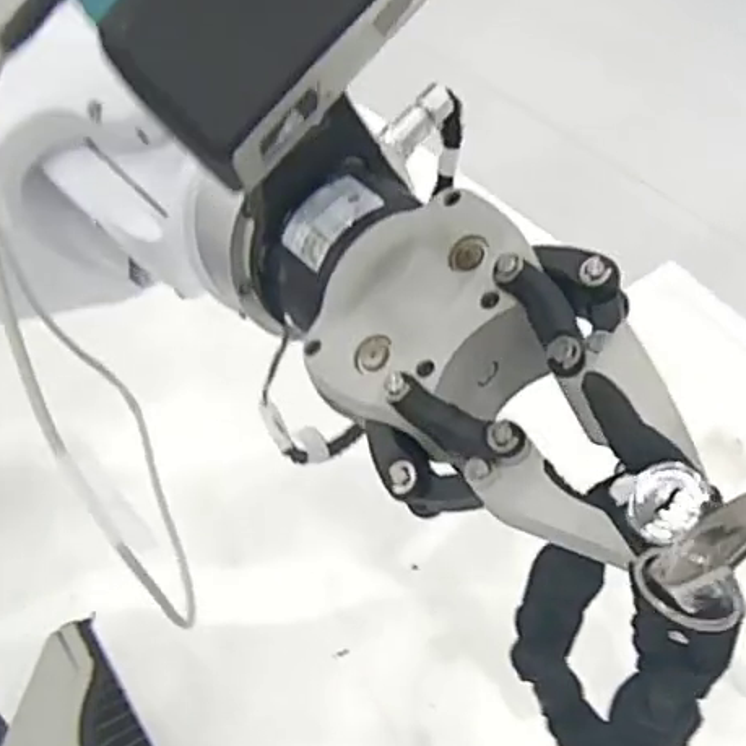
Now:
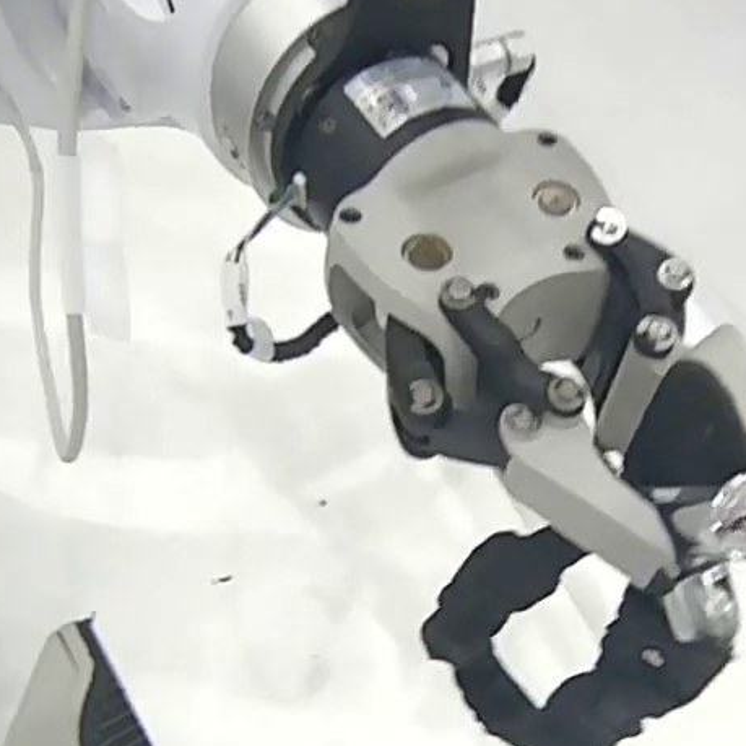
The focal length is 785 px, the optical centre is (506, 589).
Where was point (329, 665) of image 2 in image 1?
[447, 712]
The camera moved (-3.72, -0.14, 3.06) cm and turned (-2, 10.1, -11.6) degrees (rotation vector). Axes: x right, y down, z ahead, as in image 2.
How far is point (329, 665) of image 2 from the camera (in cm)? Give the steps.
Same point in image 1: (447, 712)
Lens distortion: small
With the camera's turn undone = (447, 712) rotated by (2, -10.1, 11.6) degrees = (284, 659)
Parallax in x = 284 − 329 = -45 px
Pixels from centre = 284 − 506 = -222 px
Depth = (focal length × move right − pixels from centre × move ahead) / parallax = (785 × (-3.72) − (-222) × 3.06) / (-45) = (-2920.2 − (-679.32)) / (-45) = -2240.88 / (-45) = 49.8 cm
